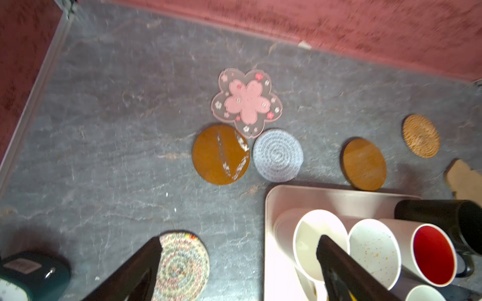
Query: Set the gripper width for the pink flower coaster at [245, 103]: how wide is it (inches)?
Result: 6 inches
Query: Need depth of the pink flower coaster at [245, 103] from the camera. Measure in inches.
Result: 14 inches
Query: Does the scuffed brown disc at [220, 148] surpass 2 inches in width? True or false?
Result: true
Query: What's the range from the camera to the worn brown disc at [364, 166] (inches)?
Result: 15 inches
